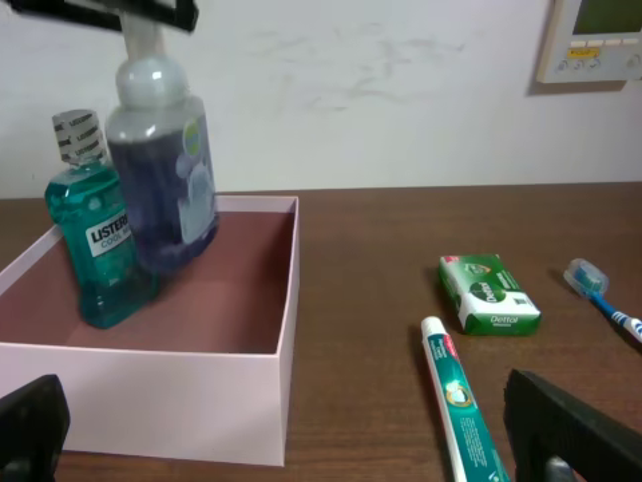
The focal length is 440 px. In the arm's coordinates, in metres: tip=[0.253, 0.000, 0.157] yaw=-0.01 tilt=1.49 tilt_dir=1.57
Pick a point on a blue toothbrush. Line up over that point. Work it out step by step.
Blue toothbrush: at (634, 328)
Where the gripper would land: below the image
Offset right in the image ≈ 0.277 m
Offset up in the image ≈ 0.198 m
Image right, in the arm's axes = (cos(yaw), sin(yaw)) = (cos(-0.01), sin(-0.01)) = (1.000, -0.010)
Image up, in the arm's axes = (-sin(yaw), cos(yaw)) = (0.010, 1.000)
Move = offset right * image right + offset up * image up = 0.277 * (1.000, -0.010) + 0.198 * (0.010, 1.000) = (0.279, 0.195) m
New position = tip + move = (0.253, 0.000) + (0.279, 0.195) = (0.532, 0.195) m
Distance to move = sqrt(0.279^2 + 0.195^2) = 0.340 m
Lined up already (within 0.02 m)? 0.340 >= 0.02, so no
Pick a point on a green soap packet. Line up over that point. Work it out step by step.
Green soap packet: at (490, 295)
Where the gripper would land: below the image
Offset right in the image ≈ 0.171 m
Offset up in the image ≈ 0.223 m
Image right, in the arm's axes = (cos(yaw), sin(yaw)) = (cos(-0.01), sin(-0.01)) = (1.000, -0.010)
Image up, in the arm's axes = (-sin(yaw), cos(yaw)) = (0.010, 1.000)
Move = offset right * image right + offset up * image up = 0.171 * (1.000, -0.010) + 0.223 * (0.010, 1.000) = (0.173, 0.221) m
New position = tip + move = (0.253, 0.000) + (0.173, 0.221) = (0.426, 0.221) m
Distance to move = sqrt(0.173^2 + 0.221^2) = 0.281 m
Lined up already (within 0.02 m)? 0.281 >= 0.02, so no
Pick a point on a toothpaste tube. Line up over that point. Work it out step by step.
Toothpaste tube: at (454, 394)
Where the gripper would land: below the image
Offset right in the image ≈ 0.111 m
Offset up in the image ≈ 0.131 m
Image right, in the arm's axes = (cos(yaw), sin(yaw)) = (cos(-0.01), sin(-0.01)) = (1.000, -0.010)
Image up, in the arm's axes = (-sin(yaw), cos(yaw)) = (0.010, 1.000)
Move = offset right * image right + offset up * image up = 0.111 * (1.000, -0.010) + 0.131 * (0.010, 1.000) = (0.112, 0.130) m
New position = tip + move = (0.253, 0.000) + (0.112, 0.130) = (0.365, 0.130) m
Distance to move = sqrt(0.112^2 + 0.130^2) = 0.172 m
Lined up already (within 0.02 m)? 0.172 >= 0.02, so no
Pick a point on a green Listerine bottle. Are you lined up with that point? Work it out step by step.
Green Listerine bottle: at (98, 248)
Where the gripper would land: below the image
Offset right in the image ≈ -0.141 m
Offset up in the image ≈ 0.222 m
Image right, in the arm's axes = (cos(yaw), sin(yaw)) = (cos(-0.01), sin(-0.01)) = (1.000, -0.010)
Image up, in the arm's axes = (-sin(yaw), cos(yaw)) = (0.010, 1.000)
Move = offset right * image right + offset up * image up = -0.141 * (1.000, -0.010) + 0.222 * (0.010, 1.000) = (-0.139, 0.223) m
New position = tip + move = (0.253, 0.000) + (-0.139, 0.223) = (0.114, 0.223) m
Distance to move = sqrt((-0.139)^2 + 0.223^2) = 0.263 m
Lined up (within 0.02 m)? 0.263 >= 0.02, so no
